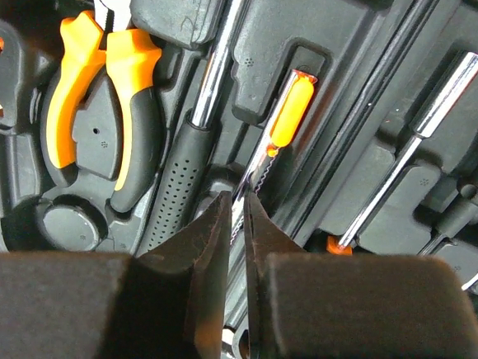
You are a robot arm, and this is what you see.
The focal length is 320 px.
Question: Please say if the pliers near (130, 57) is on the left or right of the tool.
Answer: left

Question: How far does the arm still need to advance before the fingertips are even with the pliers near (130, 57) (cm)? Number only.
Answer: 3.2

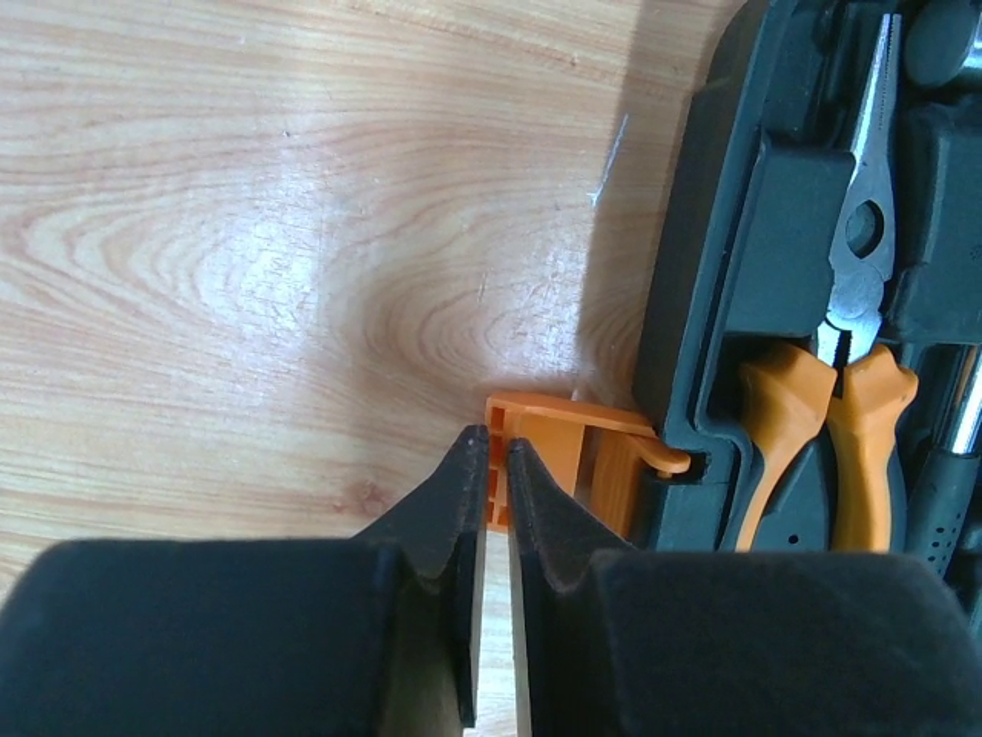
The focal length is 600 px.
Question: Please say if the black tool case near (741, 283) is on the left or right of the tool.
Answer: right

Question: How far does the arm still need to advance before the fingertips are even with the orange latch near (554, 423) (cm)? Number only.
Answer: 0.5

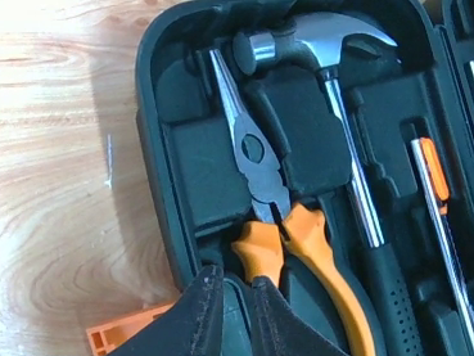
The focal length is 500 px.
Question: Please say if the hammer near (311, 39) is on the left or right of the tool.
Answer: right

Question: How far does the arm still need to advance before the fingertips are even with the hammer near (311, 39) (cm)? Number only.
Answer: 11.6

